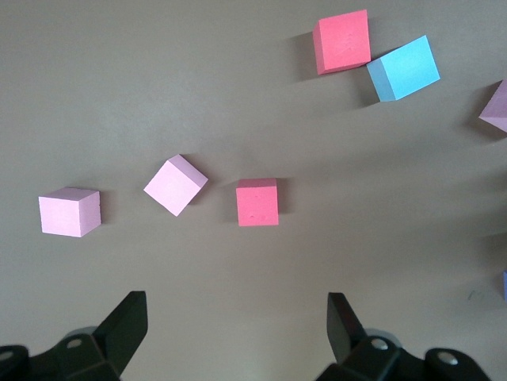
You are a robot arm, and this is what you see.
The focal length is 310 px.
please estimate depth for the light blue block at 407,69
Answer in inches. about 16in
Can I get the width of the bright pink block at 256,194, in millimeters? about 58mm
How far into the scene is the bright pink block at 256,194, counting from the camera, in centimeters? about 45cm
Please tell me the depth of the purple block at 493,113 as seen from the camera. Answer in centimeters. about 44cm
